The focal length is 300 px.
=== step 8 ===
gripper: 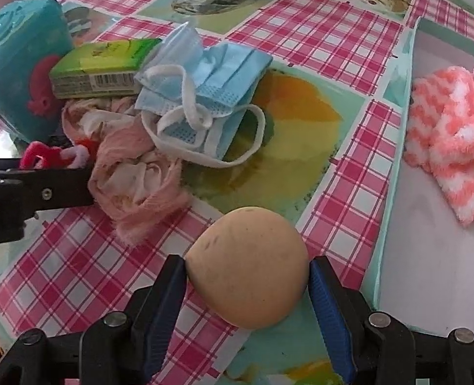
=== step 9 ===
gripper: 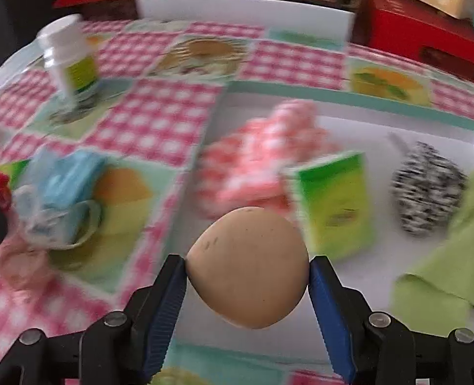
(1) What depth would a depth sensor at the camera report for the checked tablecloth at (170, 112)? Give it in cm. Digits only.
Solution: 29.9
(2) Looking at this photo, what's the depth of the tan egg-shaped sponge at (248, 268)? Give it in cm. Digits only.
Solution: 11.1
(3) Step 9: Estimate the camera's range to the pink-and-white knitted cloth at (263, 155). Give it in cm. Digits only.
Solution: 18.7
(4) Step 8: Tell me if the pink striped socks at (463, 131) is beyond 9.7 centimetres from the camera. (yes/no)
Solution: Yes
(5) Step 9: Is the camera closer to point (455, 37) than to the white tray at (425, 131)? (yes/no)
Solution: No
